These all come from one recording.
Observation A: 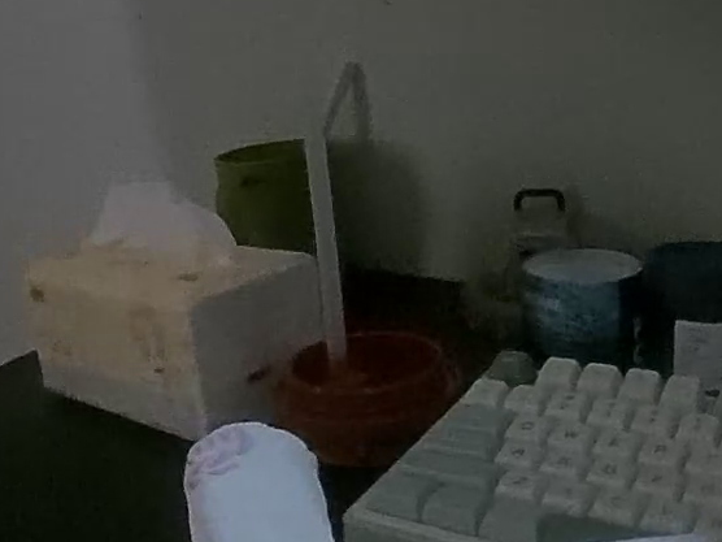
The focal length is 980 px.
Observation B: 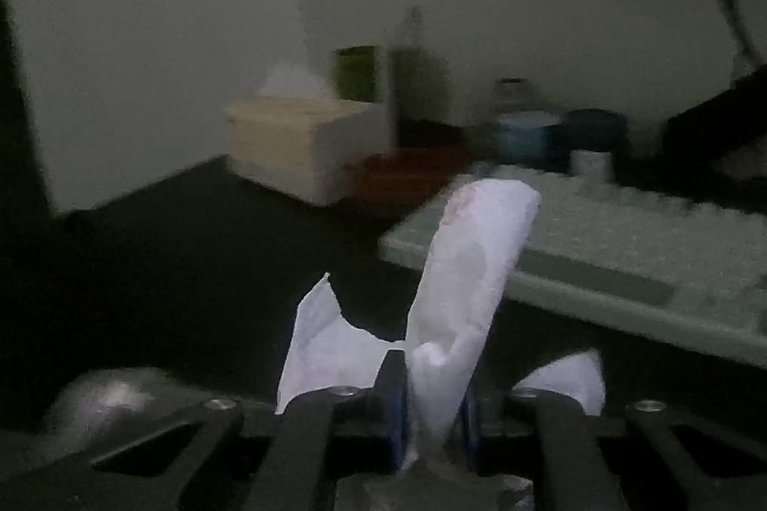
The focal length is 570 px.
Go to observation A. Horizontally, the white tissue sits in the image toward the left.
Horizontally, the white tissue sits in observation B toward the right.
